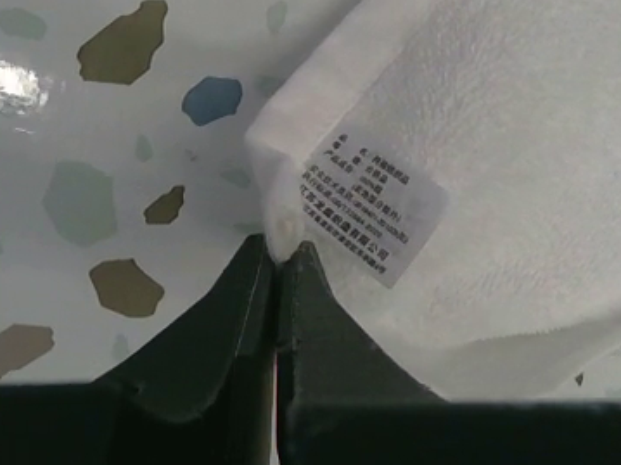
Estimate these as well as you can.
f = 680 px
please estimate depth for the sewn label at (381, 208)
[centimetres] Close to 19.4 centimetres.
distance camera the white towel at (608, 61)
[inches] Roughly 7.7 inches from the viewpoint.
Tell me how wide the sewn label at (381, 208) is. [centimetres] 2.9 centimetres or so.
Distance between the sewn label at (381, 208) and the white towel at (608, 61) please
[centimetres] 7.9 centimetres or so.
